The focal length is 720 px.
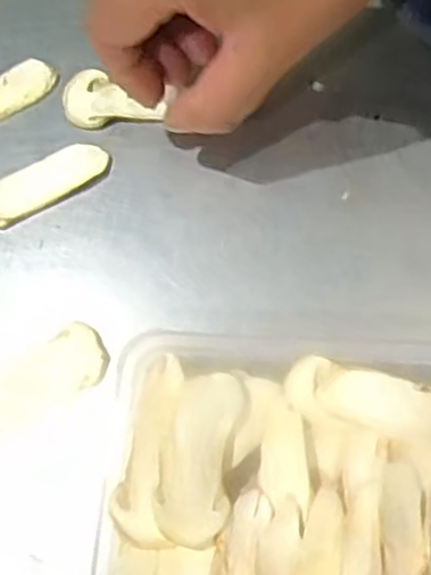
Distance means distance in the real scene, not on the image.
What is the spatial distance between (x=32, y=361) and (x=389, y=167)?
0.176 m

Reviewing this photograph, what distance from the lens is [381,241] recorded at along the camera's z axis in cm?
31.4

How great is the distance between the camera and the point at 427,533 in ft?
0.815

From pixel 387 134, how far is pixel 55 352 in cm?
17.5

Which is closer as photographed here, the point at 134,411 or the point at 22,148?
the point at 134,411

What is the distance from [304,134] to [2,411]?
0.579ft

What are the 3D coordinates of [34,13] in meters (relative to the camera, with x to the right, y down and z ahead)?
(-0.090, -0.138, 0.368)

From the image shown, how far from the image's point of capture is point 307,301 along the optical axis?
303mm

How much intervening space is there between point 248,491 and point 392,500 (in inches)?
2.05

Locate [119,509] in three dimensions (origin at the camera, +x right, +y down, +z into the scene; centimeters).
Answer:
(-3.3, 7.7, 25.7)

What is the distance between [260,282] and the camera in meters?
0.308

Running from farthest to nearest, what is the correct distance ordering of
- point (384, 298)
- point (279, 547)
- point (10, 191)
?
point (10, 191)
point (384, 298)
point (279, 547)

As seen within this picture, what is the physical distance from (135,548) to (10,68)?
23.0cm

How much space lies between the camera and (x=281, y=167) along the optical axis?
326 millimetres

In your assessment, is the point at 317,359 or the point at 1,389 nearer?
the point at 317,359

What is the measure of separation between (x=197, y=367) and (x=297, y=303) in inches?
2.10

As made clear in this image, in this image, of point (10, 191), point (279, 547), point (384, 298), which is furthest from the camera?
point (10, 191)

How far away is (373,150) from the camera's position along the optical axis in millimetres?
324

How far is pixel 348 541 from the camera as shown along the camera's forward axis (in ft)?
0.827

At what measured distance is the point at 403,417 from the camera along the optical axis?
0.872 feet

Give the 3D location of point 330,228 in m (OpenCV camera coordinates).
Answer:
(0.051, -0.026, 0.317)

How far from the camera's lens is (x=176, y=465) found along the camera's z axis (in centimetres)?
26.1

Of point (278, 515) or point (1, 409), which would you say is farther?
point (1, 409)
